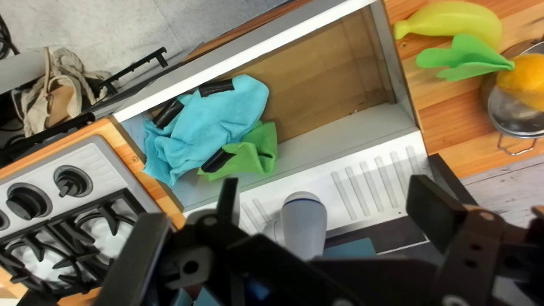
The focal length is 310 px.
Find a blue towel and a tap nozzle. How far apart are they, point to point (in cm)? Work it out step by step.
Blue towel: pixel (213, 125), depth: about 40.6 cm
Tap nozzle: pixel (304, 225), depth: about 37.5 cm
Gap across the image: about 16.8 cm
Depth gap = 40.6 - 37.5 = 3.1 cm
Distance = sqrt(gap across the image^2 + depth gap^2) = sqrt(16.8^2 + 3.1^2) = 17.1 cm
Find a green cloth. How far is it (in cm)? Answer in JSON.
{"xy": [259, 146], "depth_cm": 39.0}
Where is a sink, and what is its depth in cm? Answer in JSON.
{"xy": [255, 53], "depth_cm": 33.9}
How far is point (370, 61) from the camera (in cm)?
41.2
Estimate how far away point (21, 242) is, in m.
0.450
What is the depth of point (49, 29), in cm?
89.3
